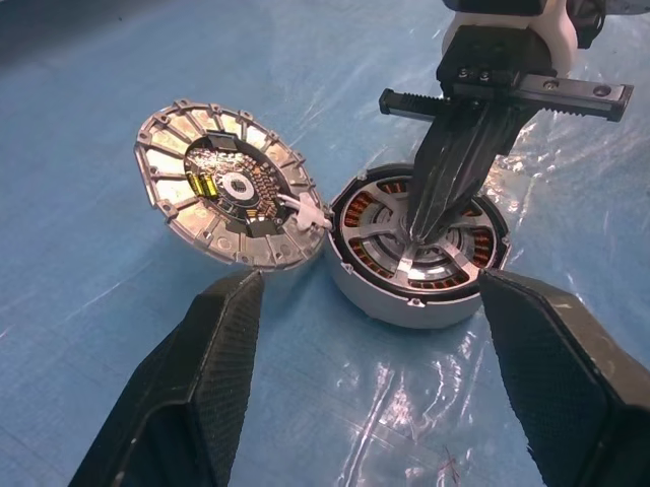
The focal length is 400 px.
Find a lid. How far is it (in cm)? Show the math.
Location: (231, 188)
Edges: (144, 123), (317, 251)
Size in pixels = √((317 − 144)² + (251 − 123)²) = 215 px
True size ≈ 9.2 cm
Distance = focal length × true size / size in pixels = 400 × 9.2 / 215 = 17.1 cm
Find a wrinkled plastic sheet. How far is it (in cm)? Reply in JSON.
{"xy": [362, 401], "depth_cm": 18.6}
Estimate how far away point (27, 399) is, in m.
0.181
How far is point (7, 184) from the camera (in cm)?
26.9
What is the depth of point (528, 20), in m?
0.172
